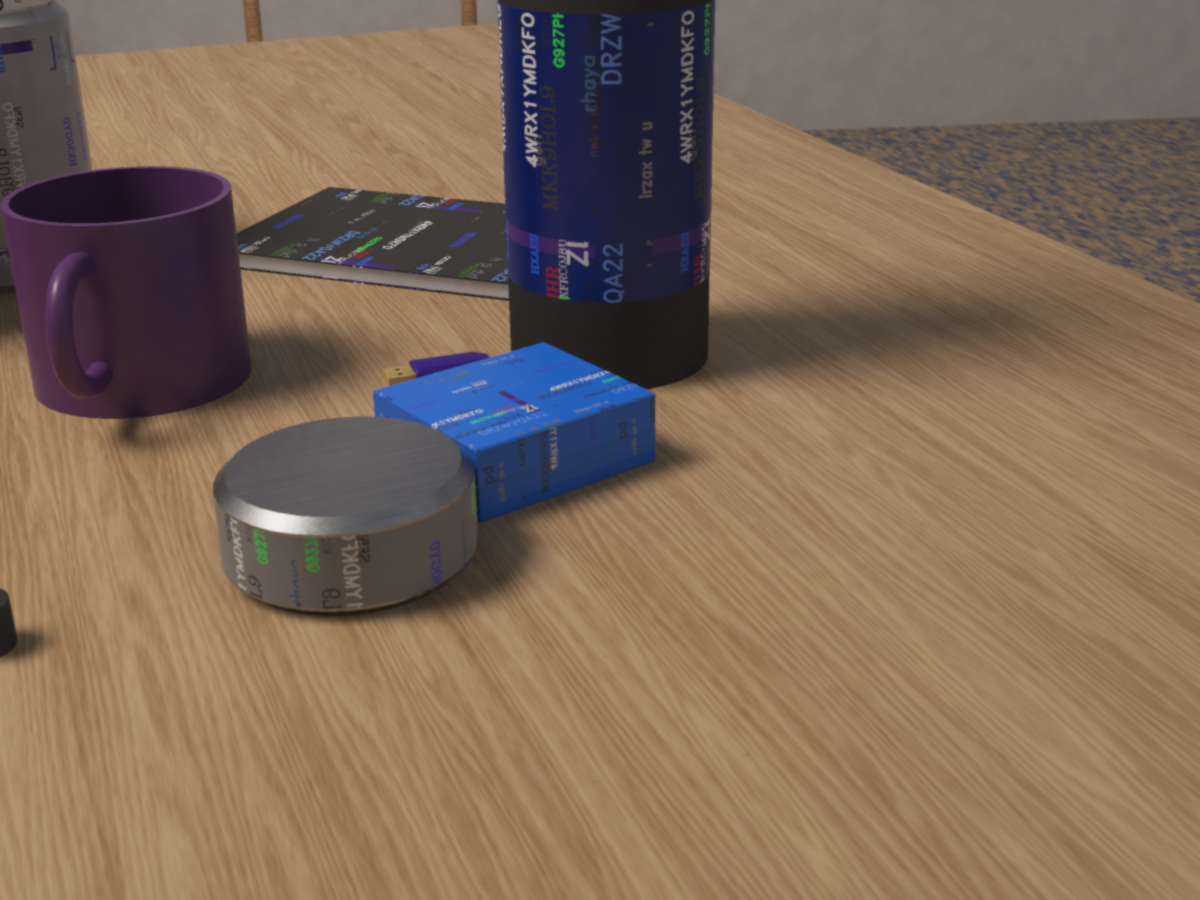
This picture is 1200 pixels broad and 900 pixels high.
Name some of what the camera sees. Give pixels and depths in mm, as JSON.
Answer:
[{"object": "mug", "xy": [129, 290], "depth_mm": 607}, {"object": "box", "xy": [531, 423], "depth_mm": 549}]

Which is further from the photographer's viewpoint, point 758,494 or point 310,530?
point 758,494

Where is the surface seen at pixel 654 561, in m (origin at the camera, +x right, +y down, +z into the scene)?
(0.018, 0.037, 0.515)

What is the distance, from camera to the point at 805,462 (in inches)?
22.99

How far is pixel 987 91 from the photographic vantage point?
163.14 inches

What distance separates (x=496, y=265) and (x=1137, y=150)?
349.5cm

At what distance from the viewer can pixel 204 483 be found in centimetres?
57.3

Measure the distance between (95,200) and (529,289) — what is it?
7.80 inches

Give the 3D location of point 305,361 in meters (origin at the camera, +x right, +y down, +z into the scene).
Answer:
(-0.131, -0.039, 0.685)

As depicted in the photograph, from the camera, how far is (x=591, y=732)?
0.43 metres

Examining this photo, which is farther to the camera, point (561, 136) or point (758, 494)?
point (561, 136)

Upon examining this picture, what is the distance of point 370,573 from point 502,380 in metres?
0.13

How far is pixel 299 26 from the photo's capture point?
390.4 cm

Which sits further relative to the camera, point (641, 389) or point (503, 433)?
point (641, 389)

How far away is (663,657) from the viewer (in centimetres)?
46.1

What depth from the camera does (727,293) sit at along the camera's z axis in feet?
2.50

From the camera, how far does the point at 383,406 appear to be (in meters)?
0.57

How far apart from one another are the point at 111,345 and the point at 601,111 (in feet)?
0.71
